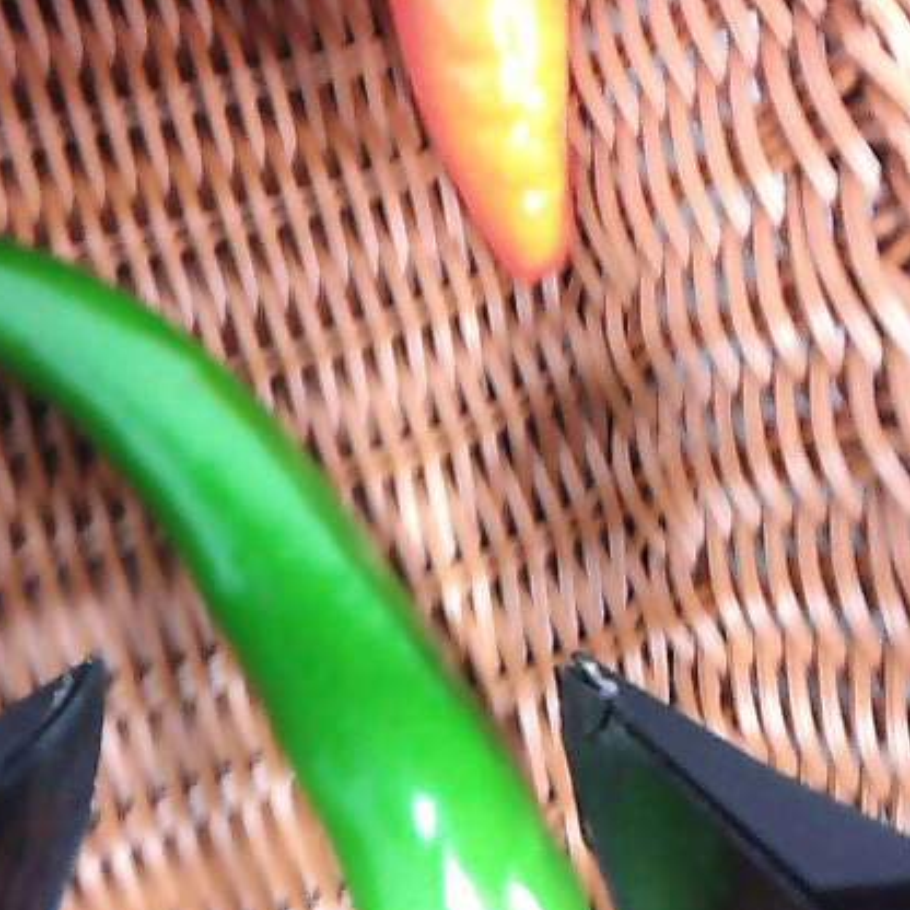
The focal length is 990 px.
Query: Turning the picture 90 degrees anticlockwise into portrait, which half would hold the basket seen at <757, 401>, the top or bottom?
Result: Top
Query: To narrow the gap between the red-orange fruit seen at <493, 95> and the green pepper seen at <278, 556> by nudging only the green pepper seen at <278, 556>, which side of the green pepper seen at <278, 556> do you touch, right or left, in the camera's view?
Result: Left
Query: When pixel columns are numbered from the right, which object has the smaller column index, the red-orange fruit seen at <493, 95> or the green pepper seen at <278, 556>?
Result: The red-orange fruit
